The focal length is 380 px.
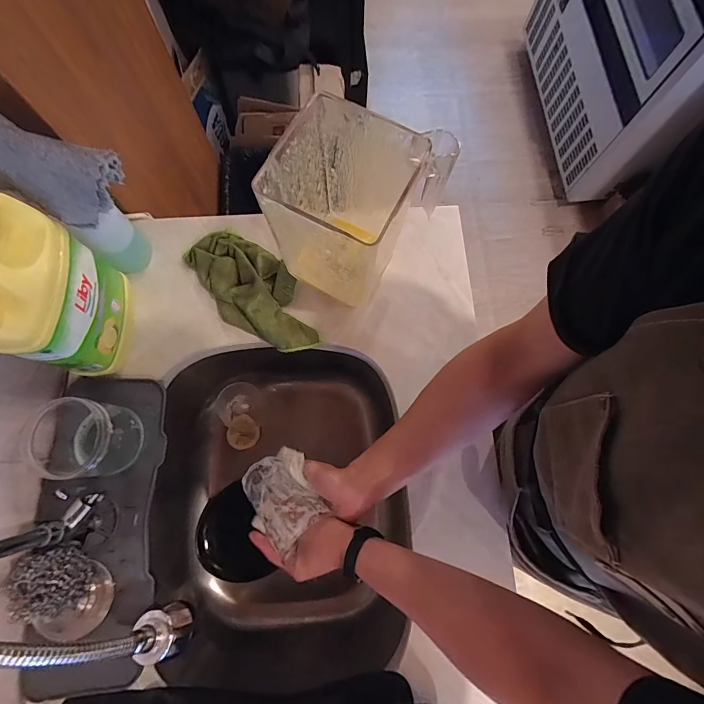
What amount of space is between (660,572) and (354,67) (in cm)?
181.9

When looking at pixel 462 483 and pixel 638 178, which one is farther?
pixel 638 178

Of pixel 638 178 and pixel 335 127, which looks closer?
pixel 335 127

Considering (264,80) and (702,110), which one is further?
(702,110)

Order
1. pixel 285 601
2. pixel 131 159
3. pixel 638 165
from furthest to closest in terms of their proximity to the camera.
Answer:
pixel 638 165 → pixel 285 601 → pixel 131 159

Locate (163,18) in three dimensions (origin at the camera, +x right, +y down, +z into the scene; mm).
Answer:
(-465, -822, 924)

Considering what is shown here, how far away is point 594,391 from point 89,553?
1.925 feet

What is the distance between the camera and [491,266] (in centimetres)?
155.6

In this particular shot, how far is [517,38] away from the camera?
1.923 metres

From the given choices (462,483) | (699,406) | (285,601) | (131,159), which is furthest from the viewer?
(285,601)

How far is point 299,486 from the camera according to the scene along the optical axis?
500mm

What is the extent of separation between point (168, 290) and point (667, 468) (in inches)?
23.90

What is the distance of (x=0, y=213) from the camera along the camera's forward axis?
1.168 ft

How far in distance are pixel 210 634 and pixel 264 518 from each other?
25.6cm

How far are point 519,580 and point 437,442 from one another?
325 mm

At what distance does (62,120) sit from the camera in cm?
44.5

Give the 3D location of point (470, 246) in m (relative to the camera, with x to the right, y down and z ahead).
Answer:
(0.496, -0.439, 1.568)

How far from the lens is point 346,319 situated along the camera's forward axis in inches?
22.35

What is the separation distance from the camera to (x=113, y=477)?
1.616 feet

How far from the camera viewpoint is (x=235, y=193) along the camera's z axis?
1.078m

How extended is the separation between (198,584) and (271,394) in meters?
0.347

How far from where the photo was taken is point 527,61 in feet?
5.983

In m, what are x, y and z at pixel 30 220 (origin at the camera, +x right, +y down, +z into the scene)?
(-0.327, -0.133, 0.381)
